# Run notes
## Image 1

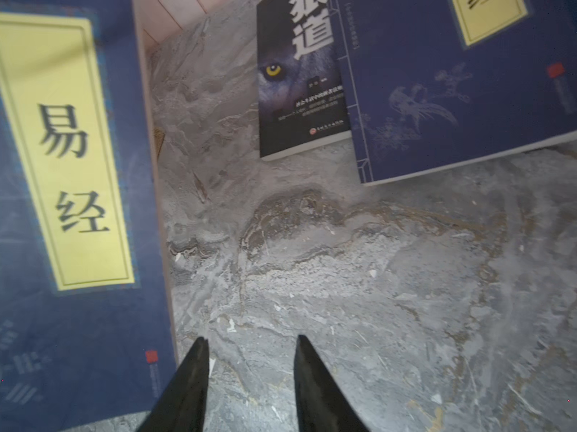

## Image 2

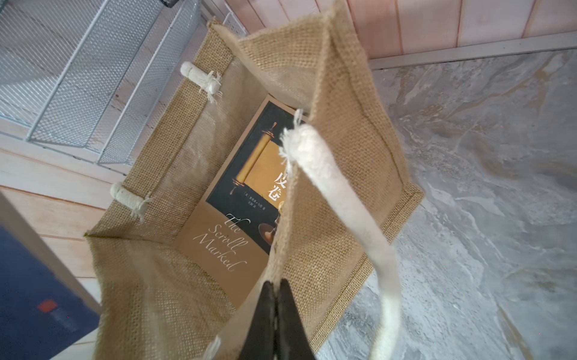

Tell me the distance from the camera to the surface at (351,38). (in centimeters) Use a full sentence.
The z-distance from the camera to the surface at (351,38) is 7.8 centimetres.

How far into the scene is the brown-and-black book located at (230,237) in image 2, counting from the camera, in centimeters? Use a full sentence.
The distance from the camera to the brown-and-black book located at (230,237) in image 2 is 23.5 centimetres.

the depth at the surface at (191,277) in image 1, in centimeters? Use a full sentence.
The scene depth at the surface at (191,277) in image 1 is 30.3 centimetres.

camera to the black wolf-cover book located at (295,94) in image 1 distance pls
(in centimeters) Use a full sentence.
The black wolf-cover book located at (295,94) in image 1 is at a depth of 27.3 centimetres.

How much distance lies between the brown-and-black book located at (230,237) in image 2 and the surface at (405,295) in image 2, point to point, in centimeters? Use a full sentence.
The estimated distance from the surface at (405,295) in image 2 to the brown-and-black book located at (230,237) in image 2 is 20.5 centimetres.

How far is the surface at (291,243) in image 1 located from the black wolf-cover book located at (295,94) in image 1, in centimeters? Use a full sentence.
The distance separating the surface at (291,243) in image 1 and the black wolf-cover book located at (295,94) in image 1 is roughly 15.4 centimetres.

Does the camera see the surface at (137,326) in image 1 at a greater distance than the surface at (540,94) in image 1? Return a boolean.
False

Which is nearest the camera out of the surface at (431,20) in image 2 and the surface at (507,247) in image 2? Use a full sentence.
Depth-wise, of the surface at (431,20) in image 2 and the surface at (507,247) in image 2, the nearer is the surface at (507,247) in image 2.

